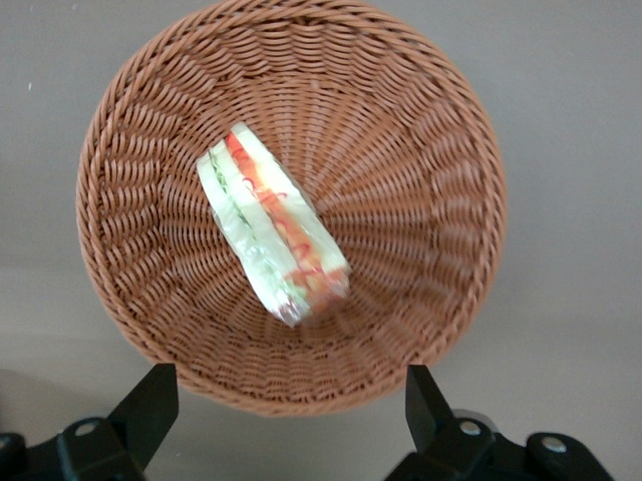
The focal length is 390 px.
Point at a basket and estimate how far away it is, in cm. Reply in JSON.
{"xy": [362, 107], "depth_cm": 29.1}
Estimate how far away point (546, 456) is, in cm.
9.1
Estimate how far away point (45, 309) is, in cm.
34.0
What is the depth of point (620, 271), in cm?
32.9
